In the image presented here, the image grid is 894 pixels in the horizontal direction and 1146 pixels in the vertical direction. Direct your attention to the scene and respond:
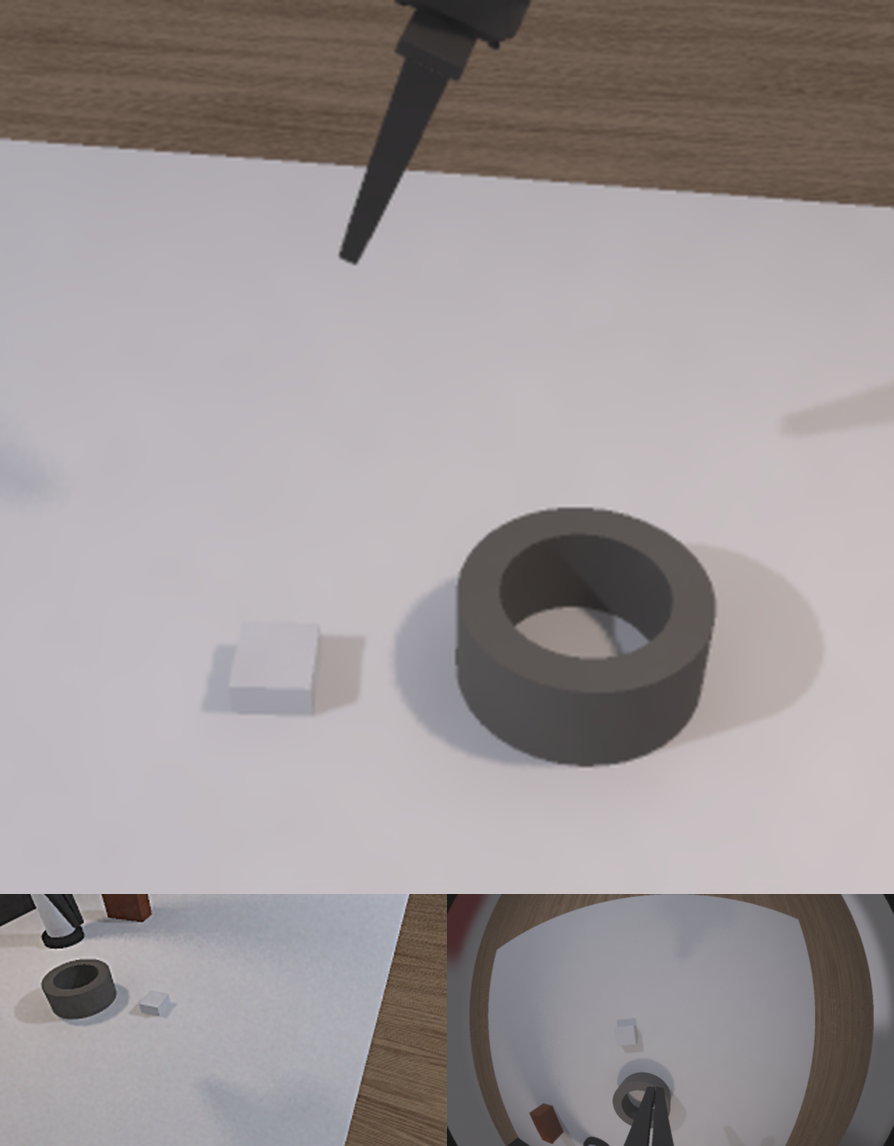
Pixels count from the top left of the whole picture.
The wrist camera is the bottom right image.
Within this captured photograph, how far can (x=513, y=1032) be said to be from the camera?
306mm

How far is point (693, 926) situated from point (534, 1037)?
49.7cm

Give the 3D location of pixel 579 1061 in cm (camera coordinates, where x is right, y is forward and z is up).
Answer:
(-20.9, 30.4, -9.6)

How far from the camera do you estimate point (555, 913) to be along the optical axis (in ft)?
3.831

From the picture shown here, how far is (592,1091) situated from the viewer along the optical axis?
305 mm

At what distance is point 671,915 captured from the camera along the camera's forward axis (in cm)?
29.5

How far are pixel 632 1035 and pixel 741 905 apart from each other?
0.411 meters

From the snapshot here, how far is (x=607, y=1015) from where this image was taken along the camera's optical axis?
11.84 inches

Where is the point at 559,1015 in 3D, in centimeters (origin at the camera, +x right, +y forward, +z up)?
(-26.8, 30.2, 1.1)

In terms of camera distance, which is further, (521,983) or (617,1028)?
(521,983)

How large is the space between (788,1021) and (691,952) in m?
0.282

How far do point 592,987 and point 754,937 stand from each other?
394 millimetres

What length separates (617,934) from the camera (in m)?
0.297

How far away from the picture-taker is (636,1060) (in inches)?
11.88

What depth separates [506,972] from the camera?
303 millimetres

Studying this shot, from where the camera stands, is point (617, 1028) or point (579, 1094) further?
point (579, 1094)
